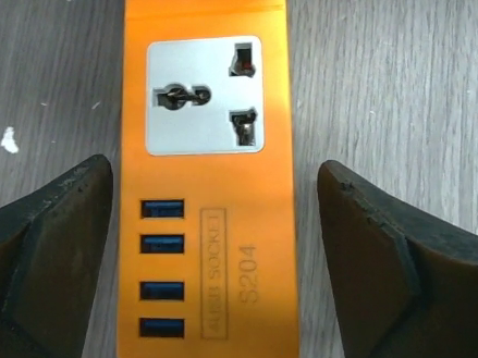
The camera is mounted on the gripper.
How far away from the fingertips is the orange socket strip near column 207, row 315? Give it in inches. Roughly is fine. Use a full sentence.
From the end effector fingertips to the orange socket strip near column 207, row 315 it is 2in.

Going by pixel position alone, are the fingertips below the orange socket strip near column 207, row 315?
No.

